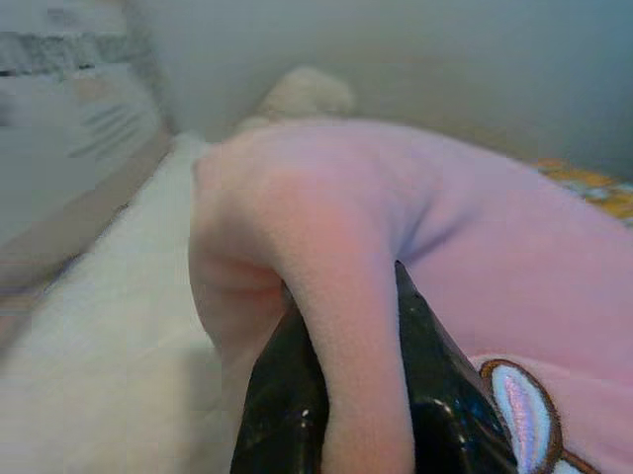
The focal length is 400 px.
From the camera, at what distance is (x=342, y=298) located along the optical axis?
2.39 inches

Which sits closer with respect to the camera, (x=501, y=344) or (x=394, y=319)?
(x=394, y=319)

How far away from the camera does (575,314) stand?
0.116 metres

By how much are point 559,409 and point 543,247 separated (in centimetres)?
5.8

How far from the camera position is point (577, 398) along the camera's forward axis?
0.310 feet

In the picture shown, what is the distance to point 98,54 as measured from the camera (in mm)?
780

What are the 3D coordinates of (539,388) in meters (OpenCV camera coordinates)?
(0.049, 0.034, 0.090)

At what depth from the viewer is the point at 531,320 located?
10.9 centimetres

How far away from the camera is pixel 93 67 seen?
0.758m

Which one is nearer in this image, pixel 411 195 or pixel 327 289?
pixel 327 289

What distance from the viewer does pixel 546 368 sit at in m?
0.099

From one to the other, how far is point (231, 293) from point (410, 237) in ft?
0.173

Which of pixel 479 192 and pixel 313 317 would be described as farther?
pixel 479 192

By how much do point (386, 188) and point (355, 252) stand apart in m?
0.035

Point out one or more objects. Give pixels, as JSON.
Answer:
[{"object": "pale stuffed toy", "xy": [303, 93]}]

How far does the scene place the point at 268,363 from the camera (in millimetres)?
61

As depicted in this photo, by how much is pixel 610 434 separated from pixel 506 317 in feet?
0.105

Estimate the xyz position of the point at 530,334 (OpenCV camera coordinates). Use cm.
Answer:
(5.5, 2.6, 10.6)
